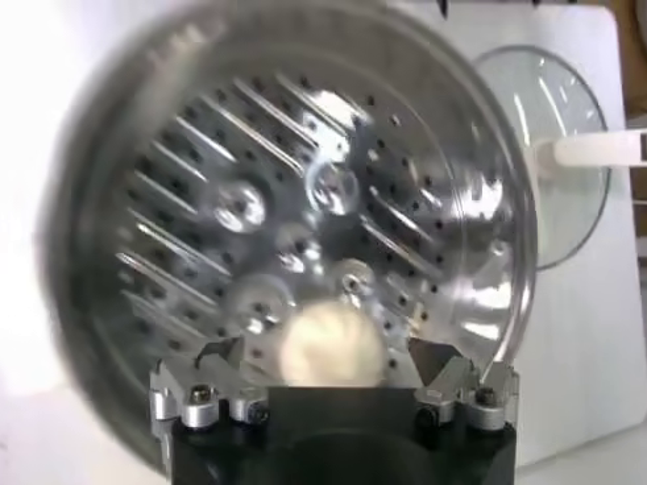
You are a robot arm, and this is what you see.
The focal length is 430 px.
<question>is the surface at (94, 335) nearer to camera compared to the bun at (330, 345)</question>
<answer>Yes.</answer>
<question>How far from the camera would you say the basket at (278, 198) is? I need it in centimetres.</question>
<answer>30.9 cm.</answer>
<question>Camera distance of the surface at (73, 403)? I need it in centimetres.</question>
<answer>39.6 cm.</answer>
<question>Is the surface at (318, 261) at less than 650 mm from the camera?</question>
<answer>Yes.</answer>
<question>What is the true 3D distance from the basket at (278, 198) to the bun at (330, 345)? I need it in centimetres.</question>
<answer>10.9 cm.</answer>
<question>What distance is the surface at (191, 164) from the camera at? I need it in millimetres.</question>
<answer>290 mm.</answer>
